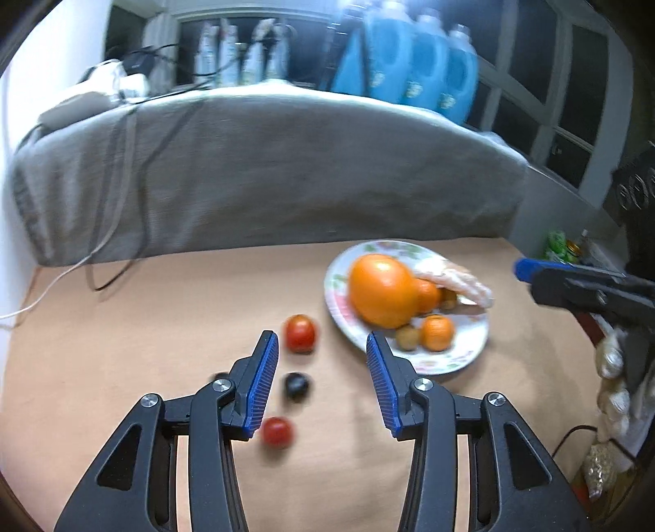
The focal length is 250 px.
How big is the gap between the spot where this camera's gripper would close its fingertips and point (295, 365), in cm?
8.9

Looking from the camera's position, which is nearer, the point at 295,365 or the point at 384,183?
the point at 295,365

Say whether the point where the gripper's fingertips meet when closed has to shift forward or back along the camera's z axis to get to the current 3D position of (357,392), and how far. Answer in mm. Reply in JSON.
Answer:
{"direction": "forward", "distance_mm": 61}

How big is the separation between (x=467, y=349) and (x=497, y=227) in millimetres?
327

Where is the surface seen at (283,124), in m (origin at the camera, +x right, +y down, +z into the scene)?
(-0.039, -0.145, 0.215)

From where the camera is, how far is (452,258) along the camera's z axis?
355 mm

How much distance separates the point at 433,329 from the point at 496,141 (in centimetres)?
39.4

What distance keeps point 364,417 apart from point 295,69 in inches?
30.60

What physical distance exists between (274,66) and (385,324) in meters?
0.691

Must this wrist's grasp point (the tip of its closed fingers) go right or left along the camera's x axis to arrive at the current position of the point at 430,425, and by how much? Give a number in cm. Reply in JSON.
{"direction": "right", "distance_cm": 3.1}

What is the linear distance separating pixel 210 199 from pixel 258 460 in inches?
9.94

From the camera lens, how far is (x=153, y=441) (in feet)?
0.152

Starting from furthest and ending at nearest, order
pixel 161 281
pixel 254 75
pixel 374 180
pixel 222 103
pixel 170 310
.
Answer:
pixel 254 75 > pixel 374 180 > pixel 161 281 > pixel 170 310 > pixel 222 103

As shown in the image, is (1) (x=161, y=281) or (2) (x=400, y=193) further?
(2) (x=400, y=193)

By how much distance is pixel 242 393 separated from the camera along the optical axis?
0.075 m

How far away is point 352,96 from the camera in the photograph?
22.5cm

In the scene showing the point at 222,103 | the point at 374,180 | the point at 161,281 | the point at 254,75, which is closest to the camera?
the point at 222,103

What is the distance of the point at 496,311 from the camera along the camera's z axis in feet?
0.911

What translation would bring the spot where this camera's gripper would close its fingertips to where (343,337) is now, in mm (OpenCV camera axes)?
(19, 27, 101)

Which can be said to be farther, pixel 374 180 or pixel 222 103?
pixel 374 180

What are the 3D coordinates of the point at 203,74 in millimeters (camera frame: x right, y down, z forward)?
(-318, -523, 458)

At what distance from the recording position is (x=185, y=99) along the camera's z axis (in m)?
0.171

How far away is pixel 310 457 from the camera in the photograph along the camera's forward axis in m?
0.146

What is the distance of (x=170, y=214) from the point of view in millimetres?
246

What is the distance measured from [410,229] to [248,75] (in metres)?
0.592

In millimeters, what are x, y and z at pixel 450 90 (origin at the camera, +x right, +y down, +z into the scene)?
(311, -443, 438)

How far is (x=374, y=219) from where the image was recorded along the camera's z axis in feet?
1.081
